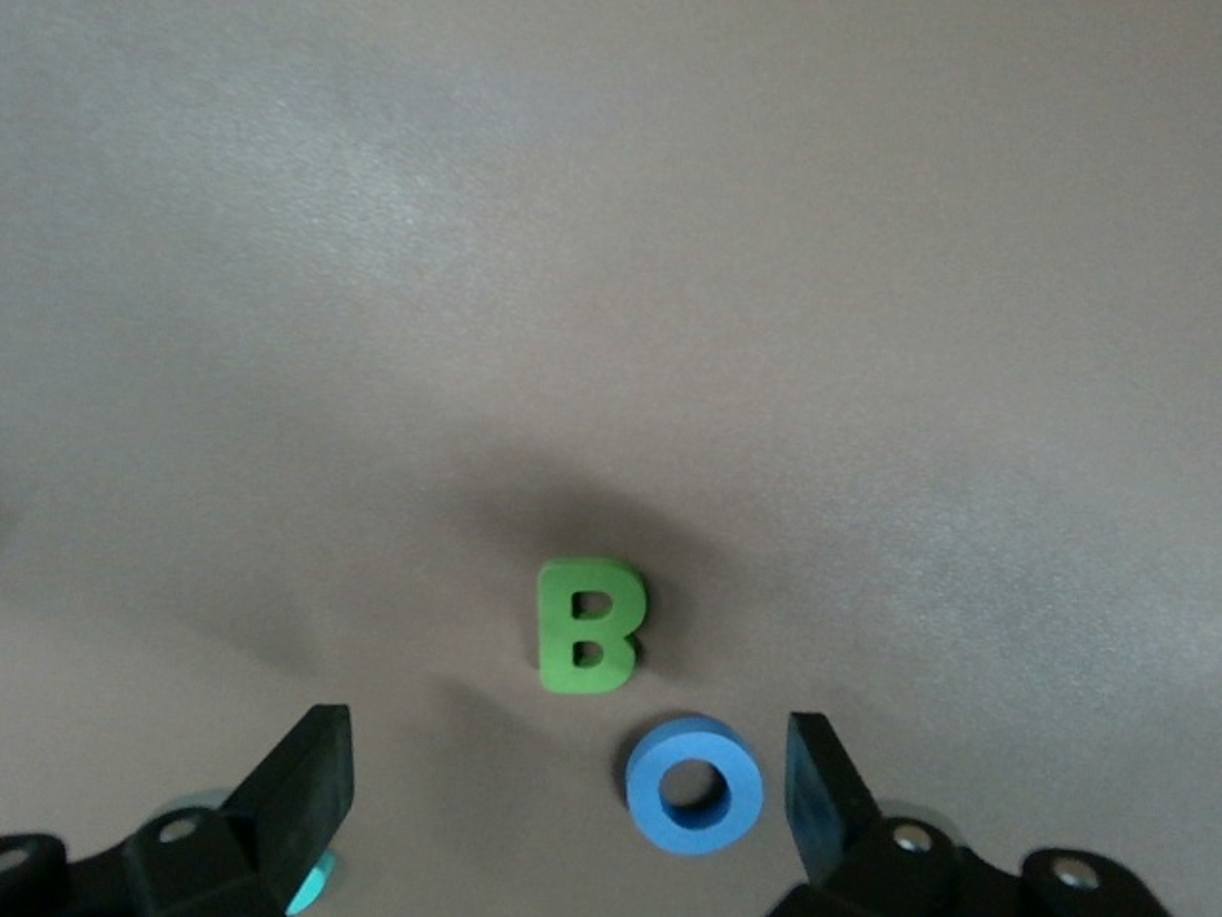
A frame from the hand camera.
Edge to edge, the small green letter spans 0.9 inches.
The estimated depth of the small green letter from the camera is 7.0 inches.
